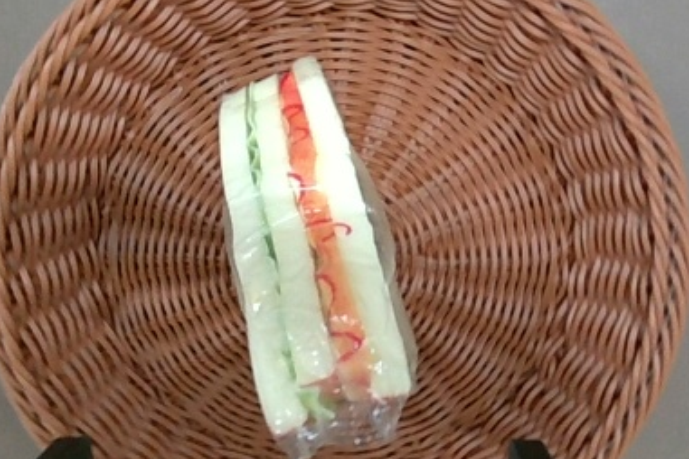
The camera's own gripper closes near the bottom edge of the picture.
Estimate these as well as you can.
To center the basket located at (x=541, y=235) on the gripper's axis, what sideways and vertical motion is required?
Right: 9.7 centimetres and up: 2.1 centimetres.
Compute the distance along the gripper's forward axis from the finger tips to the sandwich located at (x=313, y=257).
8.0 centimetres.
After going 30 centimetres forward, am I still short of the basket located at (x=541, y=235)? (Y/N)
N.
